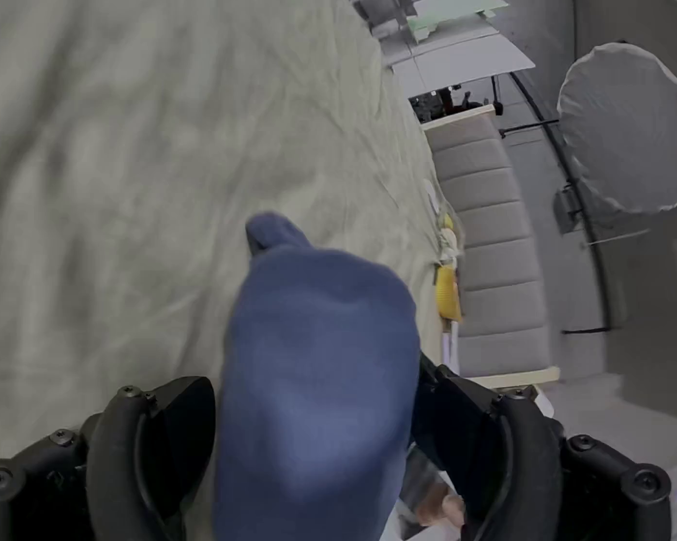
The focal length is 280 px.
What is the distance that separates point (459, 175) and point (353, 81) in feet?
2.807

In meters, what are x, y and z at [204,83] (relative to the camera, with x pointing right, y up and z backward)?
(-0.066, 0.092, -0.104)

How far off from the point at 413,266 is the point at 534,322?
0.664 metres

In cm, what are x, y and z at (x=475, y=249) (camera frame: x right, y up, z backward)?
(51.3, 7.3, -95.1)

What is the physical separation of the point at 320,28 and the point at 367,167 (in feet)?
0.630

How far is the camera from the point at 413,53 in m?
2.526

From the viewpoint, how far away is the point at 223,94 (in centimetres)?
11.7

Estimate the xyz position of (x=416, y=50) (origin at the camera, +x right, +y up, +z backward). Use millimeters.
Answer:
(983, 2634, -2526)

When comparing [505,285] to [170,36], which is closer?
[170,36]

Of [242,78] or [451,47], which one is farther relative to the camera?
[451,47]

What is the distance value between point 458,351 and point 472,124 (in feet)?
3.171

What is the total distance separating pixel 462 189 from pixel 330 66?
914 millimetres

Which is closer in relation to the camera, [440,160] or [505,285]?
[505,285]

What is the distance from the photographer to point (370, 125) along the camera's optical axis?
14.57 inches

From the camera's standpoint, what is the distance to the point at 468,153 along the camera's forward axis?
1.027 m

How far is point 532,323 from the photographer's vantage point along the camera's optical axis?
80.3cm

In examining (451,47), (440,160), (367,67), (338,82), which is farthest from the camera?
(451,47)

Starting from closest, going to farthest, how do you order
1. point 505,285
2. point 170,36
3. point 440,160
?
point 170,36 → point 505,285 → point 440,160

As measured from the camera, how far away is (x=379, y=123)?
1.383 feet

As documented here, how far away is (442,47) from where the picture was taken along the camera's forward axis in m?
2.350

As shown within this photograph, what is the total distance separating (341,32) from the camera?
33.1 cm

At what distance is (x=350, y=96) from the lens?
30.6 cm

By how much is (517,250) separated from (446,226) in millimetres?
322
